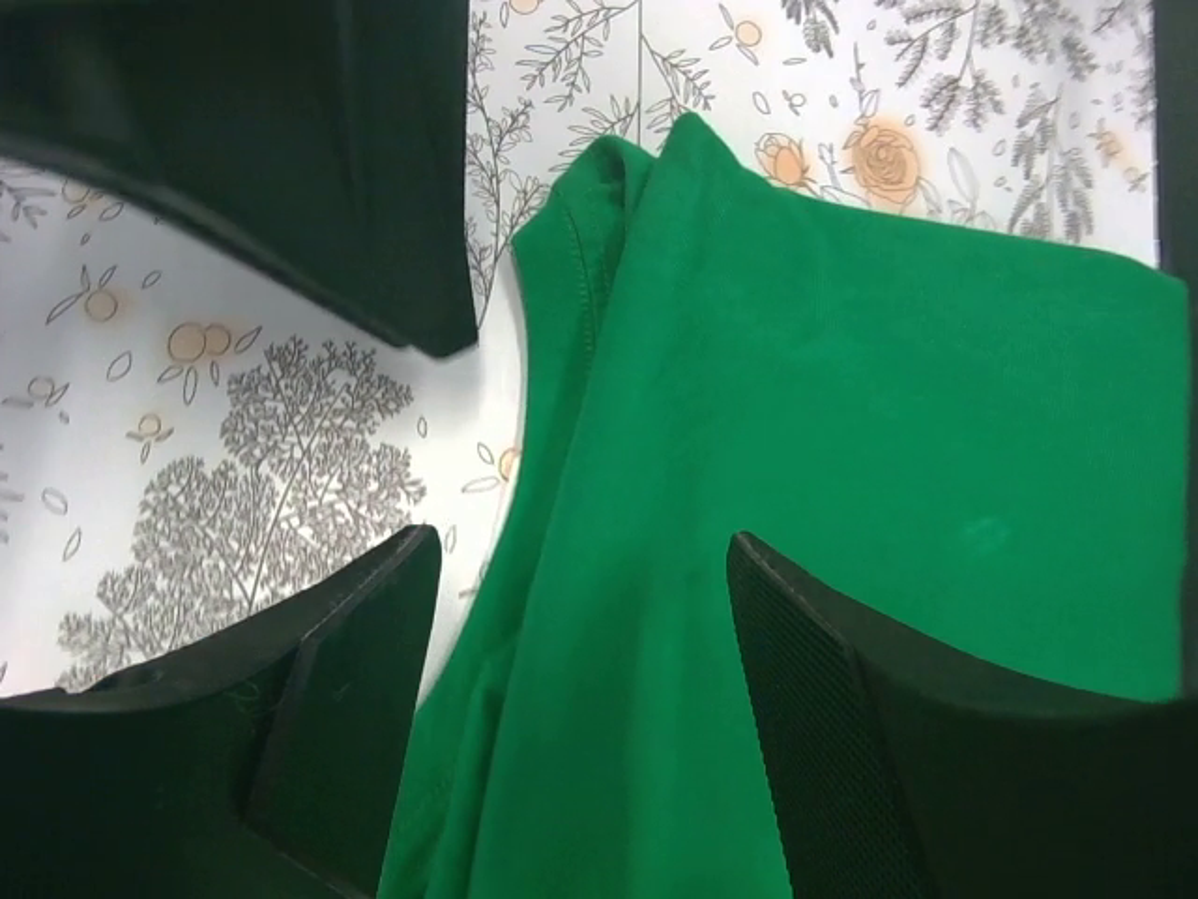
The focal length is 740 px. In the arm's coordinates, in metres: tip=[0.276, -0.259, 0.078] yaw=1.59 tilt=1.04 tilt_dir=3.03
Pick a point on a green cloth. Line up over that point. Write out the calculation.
Green cloth: pixel (938, 411)
Spot straight below the gripper: (547, 549)
Error right in the picture ≈ 0.115 m
Error up in the picture ≈ 0.041 m
Picture right, in the arm's axes = (cos(yaw), sin(yaw)) = (cos(1.59), sin(1.59)) = (-0.019, 1.000)
Picture up, in the arm's axes = (-sin(yaw), cos(yaw)) = (-1.000, -0.019)
Move = error right × picture right + error up × picture up = 0.115 × (-0.019, 1.000) + 0.041 × (-1.000, -0.019) = (-0.043, 0.114) m
Target = tip + move = (0.276, -0.259) + (-0.043, 0.114) = (0.233, -0.145) m
Distance to move = √((-0.043)² + 0.114²) = 0.122 m
Lined up already (within 0.02 m)? 0.122 ≥ 0.02, so no
